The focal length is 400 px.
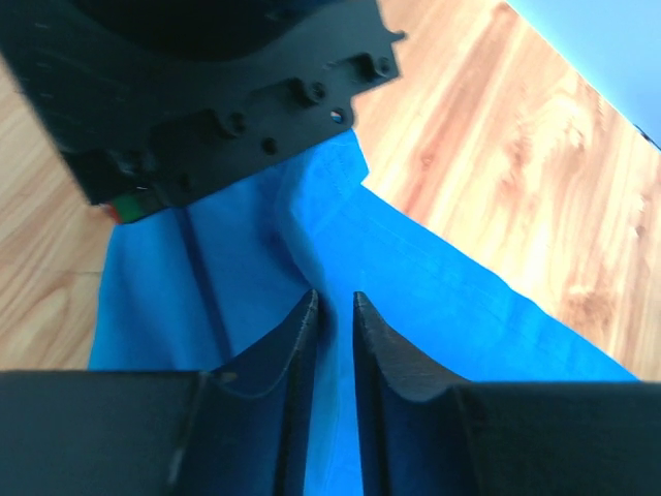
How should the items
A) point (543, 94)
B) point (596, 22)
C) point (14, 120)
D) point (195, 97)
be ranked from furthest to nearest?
point (596, 22) > point (543, 94) > point (14, 120) > point (195, 97)

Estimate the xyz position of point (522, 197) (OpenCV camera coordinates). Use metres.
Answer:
(0.113, -0.032, 0.246)

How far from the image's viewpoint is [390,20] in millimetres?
228

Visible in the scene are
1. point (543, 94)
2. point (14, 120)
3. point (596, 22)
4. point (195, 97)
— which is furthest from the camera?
point (596, 22)

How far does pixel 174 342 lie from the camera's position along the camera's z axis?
0.149m

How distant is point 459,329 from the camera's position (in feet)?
0.680

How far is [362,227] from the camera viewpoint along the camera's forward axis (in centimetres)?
19.5

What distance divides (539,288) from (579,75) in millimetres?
170

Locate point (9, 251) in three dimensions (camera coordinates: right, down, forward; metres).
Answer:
(-0.115, 0.000, 0.140)

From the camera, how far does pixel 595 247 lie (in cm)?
26.5

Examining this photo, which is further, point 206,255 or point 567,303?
point 567,303

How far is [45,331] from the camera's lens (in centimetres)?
14.0

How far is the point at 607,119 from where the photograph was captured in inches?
11.67

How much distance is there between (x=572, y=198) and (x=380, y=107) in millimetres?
148

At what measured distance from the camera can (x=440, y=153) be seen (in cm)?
22.6

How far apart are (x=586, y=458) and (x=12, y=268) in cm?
17.2

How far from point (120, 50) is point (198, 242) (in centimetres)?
10.4

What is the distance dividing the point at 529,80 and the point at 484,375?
0.643ft

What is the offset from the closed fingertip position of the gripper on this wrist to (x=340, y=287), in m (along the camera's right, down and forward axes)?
(0.002, -0.004, 0.036)

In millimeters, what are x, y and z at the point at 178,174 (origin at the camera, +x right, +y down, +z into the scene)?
(-30, -14, 76)

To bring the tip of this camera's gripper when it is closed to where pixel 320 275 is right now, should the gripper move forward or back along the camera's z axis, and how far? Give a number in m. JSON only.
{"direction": "forward", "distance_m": 0.029}

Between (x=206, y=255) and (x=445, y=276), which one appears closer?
(x=206, y=255)

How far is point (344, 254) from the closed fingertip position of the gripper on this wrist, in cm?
4.4

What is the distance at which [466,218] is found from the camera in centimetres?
22.5

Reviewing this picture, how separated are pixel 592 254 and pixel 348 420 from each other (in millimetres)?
198

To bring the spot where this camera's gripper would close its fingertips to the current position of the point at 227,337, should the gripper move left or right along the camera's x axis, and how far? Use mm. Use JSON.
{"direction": "left", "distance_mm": 43}

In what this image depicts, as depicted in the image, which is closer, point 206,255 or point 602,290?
point 206,255
